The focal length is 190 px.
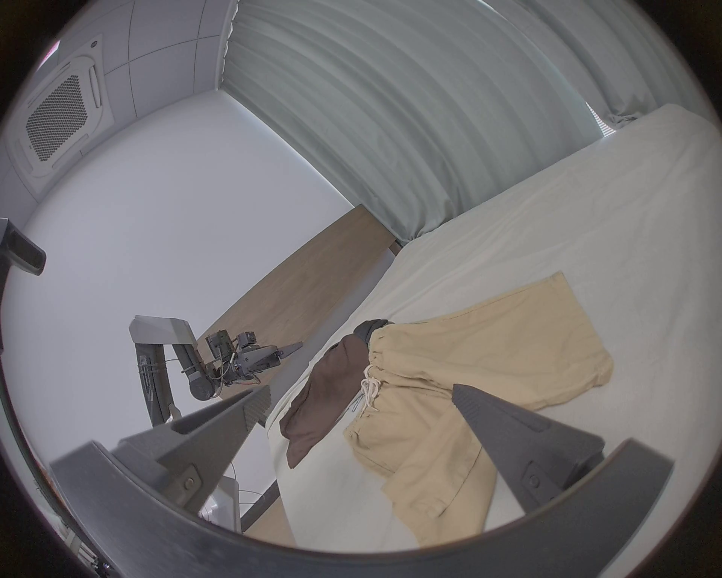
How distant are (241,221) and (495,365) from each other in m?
1.35

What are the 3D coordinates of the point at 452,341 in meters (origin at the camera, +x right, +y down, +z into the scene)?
(0.191, 0.108, 0.379)

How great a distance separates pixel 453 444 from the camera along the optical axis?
0.19 metres

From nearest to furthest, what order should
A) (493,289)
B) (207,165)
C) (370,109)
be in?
(493,289), (370,109), (207,165)

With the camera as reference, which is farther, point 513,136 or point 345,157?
point 345,157

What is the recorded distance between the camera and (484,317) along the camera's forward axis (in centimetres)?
36.3

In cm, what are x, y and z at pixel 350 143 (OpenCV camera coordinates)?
(-7.1, -97.9, 112.0)

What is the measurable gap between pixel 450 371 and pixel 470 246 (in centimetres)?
55.5

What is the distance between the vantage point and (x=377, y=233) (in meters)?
1.41

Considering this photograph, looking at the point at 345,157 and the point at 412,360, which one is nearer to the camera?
the point at 412,360

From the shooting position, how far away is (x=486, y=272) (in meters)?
0.46

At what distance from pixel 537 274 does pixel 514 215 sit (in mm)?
380

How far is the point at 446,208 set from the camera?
1.08 meters

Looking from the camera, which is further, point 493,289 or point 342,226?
point 342,226

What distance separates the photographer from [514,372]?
22.7 centimetres

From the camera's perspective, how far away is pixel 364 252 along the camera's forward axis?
132.4cm

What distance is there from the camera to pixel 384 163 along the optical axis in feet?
3.65

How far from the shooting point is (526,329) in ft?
0.85

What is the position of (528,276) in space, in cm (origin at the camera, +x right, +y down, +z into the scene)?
(35.3, -2.7, 33.3)

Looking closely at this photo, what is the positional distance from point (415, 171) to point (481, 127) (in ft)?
1.48

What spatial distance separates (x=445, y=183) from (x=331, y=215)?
2.637 ft

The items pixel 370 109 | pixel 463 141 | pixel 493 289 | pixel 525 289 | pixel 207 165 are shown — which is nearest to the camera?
pixel 525 289

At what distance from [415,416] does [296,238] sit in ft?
3.85
